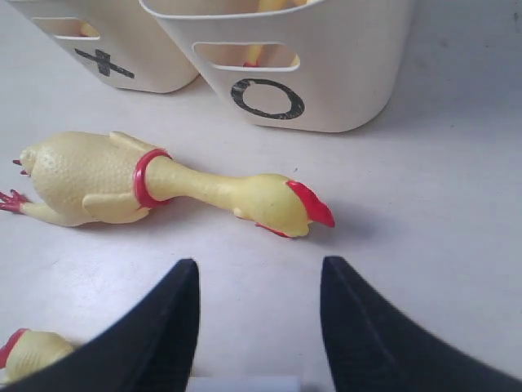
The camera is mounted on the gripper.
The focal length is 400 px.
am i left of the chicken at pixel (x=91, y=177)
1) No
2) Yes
1
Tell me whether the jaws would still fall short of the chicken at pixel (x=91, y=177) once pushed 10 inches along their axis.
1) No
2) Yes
1
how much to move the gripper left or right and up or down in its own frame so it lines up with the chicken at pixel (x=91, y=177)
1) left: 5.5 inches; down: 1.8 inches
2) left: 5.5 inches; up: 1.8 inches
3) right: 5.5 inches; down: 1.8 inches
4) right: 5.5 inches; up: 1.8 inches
1
